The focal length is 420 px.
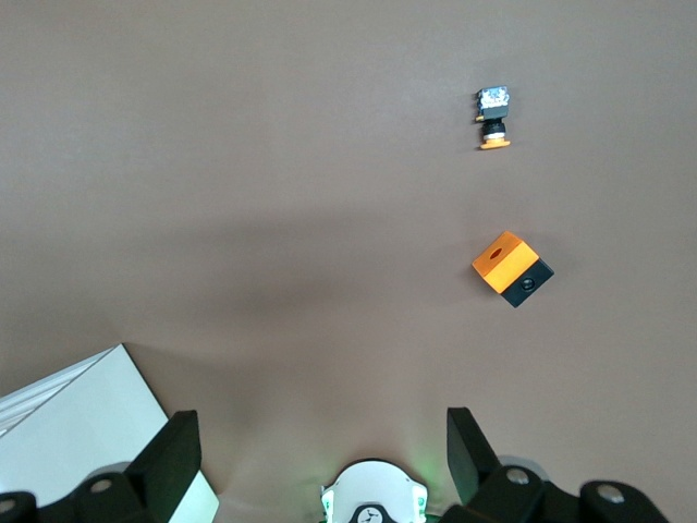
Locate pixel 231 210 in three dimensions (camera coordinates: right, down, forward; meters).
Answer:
(-0.181, -0.079, 0.639)

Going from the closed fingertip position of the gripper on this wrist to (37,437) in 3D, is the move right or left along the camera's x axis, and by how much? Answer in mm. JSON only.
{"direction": "left", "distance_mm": 362}

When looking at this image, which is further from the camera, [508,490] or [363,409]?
[363,409]

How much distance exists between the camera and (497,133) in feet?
1.852

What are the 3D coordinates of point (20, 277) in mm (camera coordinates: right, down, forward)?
(-543, 23, 685)

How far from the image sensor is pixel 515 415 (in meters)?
0.710

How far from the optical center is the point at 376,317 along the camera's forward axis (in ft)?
2.211

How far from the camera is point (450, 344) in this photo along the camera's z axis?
0.681 m

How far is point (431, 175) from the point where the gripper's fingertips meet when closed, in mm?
501

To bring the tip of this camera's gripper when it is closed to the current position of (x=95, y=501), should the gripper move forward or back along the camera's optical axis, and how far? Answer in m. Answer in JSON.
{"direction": "back", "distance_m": 0.065}

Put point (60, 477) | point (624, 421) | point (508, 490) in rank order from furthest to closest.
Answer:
1. point (624, 421)
2. point (60, 477)
3. point (508, 490)

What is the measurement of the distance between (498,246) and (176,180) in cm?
48.5

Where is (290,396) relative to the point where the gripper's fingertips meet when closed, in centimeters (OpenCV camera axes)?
(-9.3, 16.8, 55.7)

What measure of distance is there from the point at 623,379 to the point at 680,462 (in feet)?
0.645

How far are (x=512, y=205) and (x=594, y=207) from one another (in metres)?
0.118

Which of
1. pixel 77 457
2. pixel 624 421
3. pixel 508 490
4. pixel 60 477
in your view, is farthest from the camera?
pixel 624 421

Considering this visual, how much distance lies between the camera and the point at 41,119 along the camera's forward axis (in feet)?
2.018

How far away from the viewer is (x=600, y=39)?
0.551 m

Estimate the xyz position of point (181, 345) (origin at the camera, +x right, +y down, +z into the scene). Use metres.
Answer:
(-0.285, 0.139, 0.705)

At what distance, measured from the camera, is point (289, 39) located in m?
0.570

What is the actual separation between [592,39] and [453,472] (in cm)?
61.9

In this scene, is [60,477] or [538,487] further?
[60,477]

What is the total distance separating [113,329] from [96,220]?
0.606 feet

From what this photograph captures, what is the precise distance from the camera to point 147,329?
699 mm

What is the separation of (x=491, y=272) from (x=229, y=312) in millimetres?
410

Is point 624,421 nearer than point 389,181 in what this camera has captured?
No

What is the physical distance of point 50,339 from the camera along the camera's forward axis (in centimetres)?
71.3
